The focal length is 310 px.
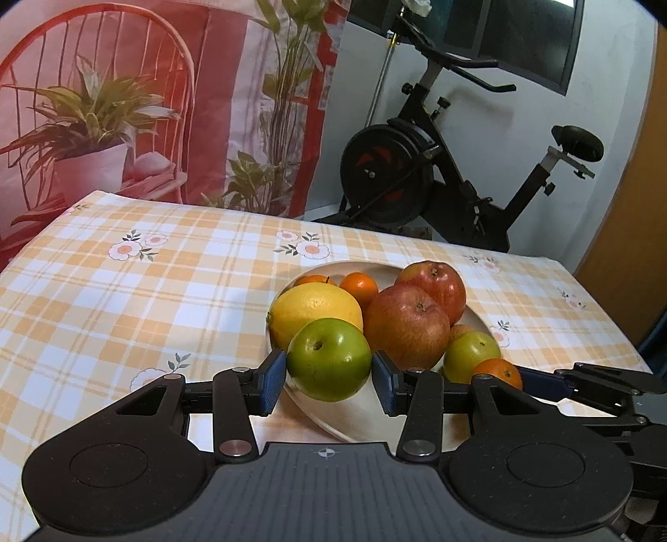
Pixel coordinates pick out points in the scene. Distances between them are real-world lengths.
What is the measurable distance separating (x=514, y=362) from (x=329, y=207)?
145.0 cm

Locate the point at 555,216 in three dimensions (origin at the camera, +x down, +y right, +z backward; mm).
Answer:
(-289, 1005, -1071)

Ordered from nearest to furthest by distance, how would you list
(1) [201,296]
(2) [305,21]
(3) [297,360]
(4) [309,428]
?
(3) [297,360] → (4) [309,428] → (1) [201,296] → (2) [305,21]

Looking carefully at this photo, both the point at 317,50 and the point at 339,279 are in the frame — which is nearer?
the point at 339,279

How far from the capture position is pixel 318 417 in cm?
16.9

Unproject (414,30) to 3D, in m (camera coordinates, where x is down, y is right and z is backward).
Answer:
(-0.993, 0.351, -0.894)

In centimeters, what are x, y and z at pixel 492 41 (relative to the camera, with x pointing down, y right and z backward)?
(-118.2, 81.8, -102.0)

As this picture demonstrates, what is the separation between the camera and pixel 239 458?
0.191 feet

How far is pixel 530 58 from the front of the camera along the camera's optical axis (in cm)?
93.1

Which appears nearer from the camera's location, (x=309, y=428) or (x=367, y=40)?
(x=309, y=428)

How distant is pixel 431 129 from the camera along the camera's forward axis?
1094mm

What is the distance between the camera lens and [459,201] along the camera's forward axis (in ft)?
3.723

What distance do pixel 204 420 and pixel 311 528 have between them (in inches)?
6.07

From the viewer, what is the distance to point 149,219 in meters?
0.341

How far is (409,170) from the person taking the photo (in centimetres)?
118.6

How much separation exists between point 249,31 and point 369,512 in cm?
74.0

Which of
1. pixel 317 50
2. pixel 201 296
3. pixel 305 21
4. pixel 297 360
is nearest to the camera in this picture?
pixel 297 360

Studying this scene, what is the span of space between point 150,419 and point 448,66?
1288mm

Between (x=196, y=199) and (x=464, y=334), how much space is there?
0.622m

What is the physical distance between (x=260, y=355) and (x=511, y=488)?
201mm

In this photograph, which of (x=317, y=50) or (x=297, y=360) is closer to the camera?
(x=297, y=360)

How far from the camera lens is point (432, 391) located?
88 mm

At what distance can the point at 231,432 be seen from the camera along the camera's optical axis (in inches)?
2.65
